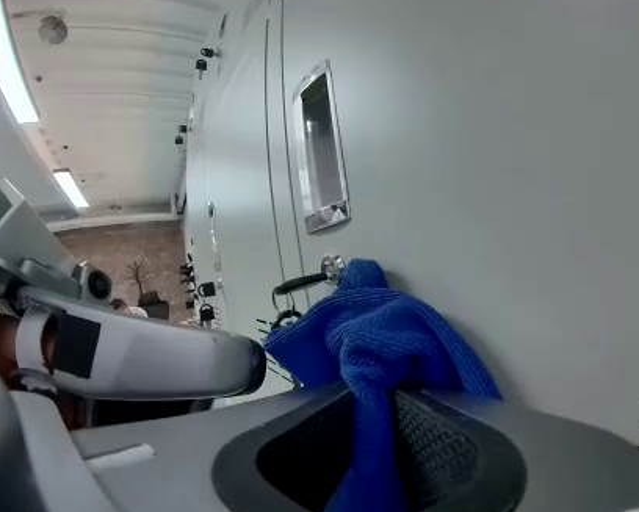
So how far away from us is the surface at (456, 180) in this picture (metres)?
0.073

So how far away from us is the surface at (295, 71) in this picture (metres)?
0.155

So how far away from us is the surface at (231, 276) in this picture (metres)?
0.318

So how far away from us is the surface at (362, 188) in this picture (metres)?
0.111

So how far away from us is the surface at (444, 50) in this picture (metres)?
0.068

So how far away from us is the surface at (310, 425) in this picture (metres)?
0.070

